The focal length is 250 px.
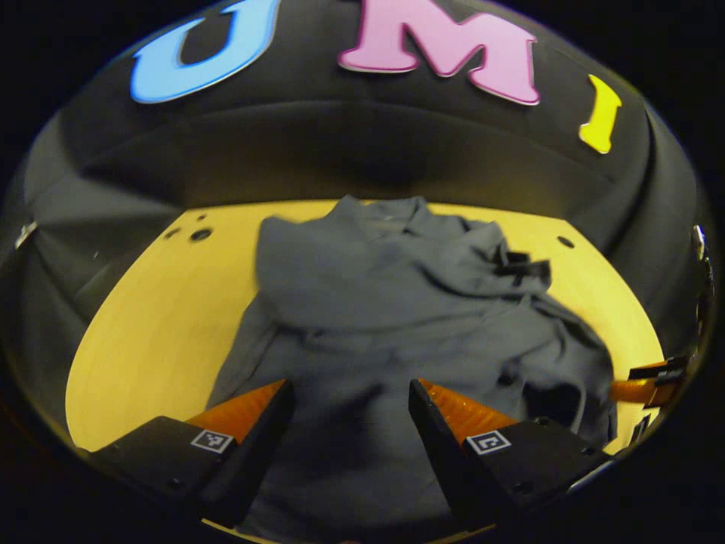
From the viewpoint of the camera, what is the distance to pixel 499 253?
32.2 cm

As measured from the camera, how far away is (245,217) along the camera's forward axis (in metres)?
0.47

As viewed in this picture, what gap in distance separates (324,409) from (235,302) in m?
0.20

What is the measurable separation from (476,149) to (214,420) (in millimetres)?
547

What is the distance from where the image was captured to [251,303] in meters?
0.27

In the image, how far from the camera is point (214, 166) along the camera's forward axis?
391 millimetres

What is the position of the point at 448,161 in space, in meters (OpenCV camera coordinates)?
(0.172, -0.250, 0.413)

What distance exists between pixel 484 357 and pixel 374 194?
0.43m

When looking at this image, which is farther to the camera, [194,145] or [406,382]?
[194,145]

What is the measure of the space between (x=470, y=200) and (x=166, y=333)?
64.6cm

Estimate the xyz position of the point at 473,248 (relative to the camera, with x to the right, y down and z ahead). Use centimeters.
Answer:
(18.1, -4.5, 36.5)

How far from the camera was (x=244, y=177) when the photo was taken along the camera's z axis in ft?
1.42

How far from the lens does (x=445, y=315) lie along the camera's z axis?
0.24 m

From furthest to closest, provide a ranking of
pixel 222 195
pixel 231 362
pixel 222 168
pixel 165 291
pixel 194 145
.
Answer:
pixel 222 195 → pixel 222 168 → pixel 194 145 → pixel 165 291 → pixel 231 362

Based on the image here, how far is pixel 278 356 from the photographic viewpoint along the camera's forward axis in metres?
0.21

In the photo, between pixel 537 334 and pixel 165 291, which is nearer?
pixel 537 334

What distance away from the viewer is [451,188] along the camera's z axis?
479 mm

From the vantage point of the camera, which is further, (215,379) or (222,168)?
(222,168)

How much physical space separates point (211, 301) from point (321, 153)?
0.35 m

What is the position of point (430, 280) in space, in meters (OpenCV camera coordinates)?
(0.082, 0.012, 0.282)

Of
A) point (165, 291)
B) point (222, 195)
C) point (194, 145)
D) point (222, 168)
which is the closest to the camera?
point (165, 291)

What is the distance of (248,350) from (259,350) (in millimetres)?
13

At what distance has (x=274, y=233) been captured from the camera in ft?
1.03
